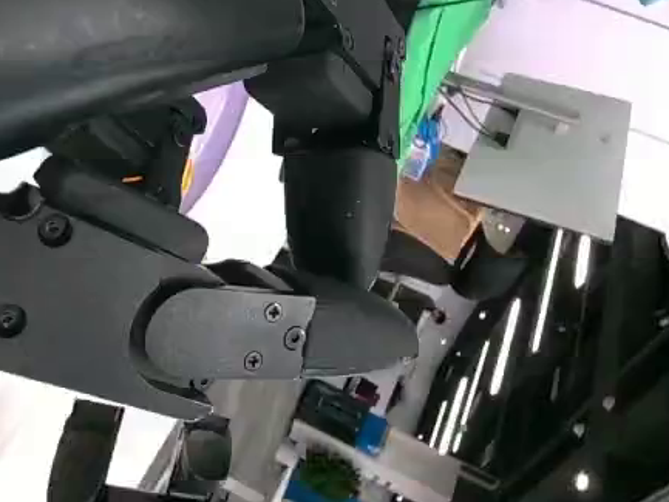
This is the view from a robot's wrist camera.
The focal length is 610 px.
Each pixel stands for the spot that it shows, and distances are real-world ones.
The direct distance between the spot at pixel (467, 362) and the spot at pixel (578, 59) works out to 4.02 metres.
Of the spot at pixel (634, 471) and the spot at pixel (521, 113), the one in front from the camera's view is the spot at pixel (521, 113).
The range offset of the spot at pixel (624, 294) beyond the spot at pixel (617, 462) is 0.75 metres.
